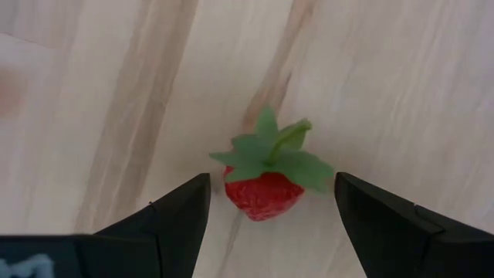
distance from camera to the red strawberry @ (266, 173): 8.5 cm
